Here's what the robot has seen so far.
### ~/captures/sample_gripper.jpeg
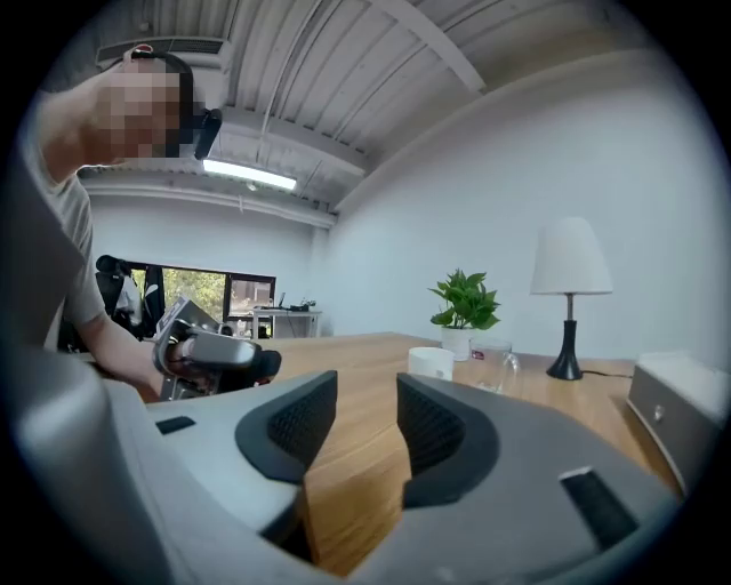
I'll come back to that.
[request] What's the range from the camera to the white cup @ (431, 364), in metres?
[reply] 0.24
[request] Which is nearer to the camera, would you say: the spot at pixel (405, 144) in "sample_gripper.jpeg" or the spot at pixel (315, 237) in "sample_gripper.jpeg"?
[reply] spot at pixel (405, 144) in "sample_gripper.jpeg"
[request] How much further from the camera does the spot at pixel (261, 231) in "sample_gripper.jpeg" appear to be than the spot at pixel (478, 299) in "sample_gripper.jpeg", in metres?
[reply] 2.36
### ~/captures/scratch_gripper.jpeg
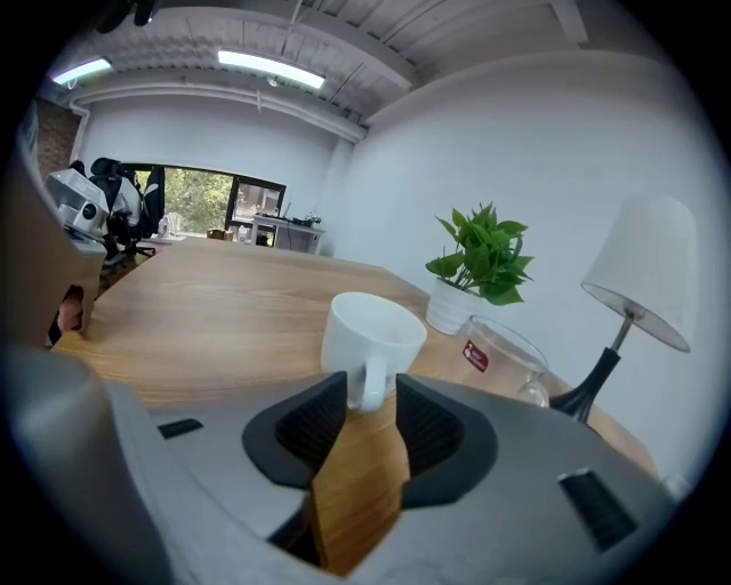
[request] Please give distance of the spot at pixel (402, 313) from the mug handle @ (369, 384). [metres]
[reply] 0.08
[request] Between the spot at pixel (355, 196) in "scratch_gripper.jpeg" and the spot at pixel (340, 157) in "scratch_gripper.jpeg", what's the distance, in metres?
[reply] 1.05
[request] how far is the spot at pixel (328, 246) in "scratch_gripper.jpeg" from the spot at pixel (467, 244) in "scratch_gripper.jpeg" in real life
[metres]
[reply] 2.67
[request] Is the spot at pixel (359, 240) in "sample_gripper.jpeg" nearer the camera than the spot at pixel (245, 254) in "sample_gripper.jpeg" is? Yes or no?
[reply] Yes
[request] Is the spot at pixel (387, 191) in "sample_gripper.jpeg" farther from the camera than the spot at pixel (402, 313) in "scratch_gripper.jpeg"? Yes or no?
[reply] Yes
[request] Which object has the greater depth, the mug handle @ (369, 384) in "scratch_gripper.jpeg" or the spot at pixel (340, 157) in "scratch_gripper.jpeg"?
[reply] spot at pixel (340, 157) in "scratch_gripper.jpeg"
